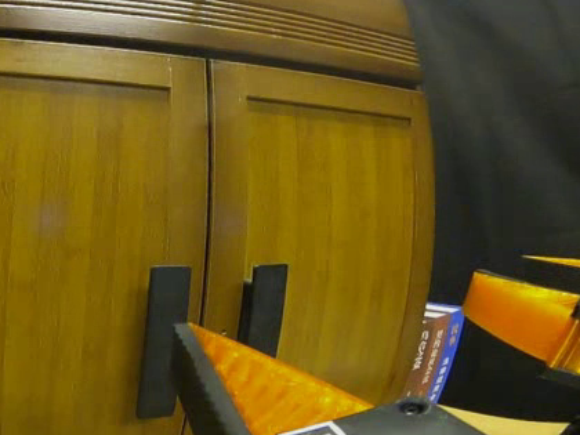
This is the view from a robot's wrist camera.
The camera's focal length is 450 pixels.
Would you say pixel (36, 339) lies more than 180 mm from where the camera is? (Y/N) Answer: Y
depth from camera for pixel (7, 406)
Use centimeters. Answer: roughly 27.7 cm
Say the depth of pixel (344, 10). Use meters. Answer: roughly 0.448 m
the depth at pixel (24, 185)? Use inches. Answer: roughly 10.8 in
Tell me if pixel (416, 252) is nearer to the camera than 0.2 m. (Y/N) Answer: N
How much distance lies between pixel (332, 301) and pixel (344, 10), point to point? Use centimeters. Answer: roughly 33.9 cm
